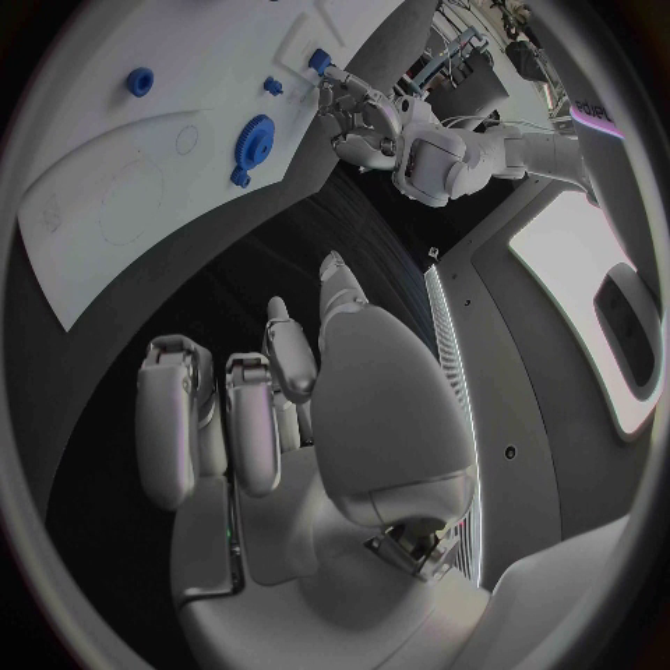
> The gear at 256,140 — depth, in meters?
0.161 meters
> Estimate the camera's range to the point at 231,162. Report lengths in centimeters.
16.8 centimeters
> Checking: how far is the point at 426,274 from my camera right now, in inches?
116.2 inches
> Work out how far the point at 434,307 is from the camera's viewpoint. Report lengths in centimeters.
248.3 centimeters
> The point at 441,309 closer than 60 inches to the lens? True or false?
false
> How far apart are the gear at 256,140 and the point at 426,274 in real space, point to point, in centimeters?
335.8 centimeters
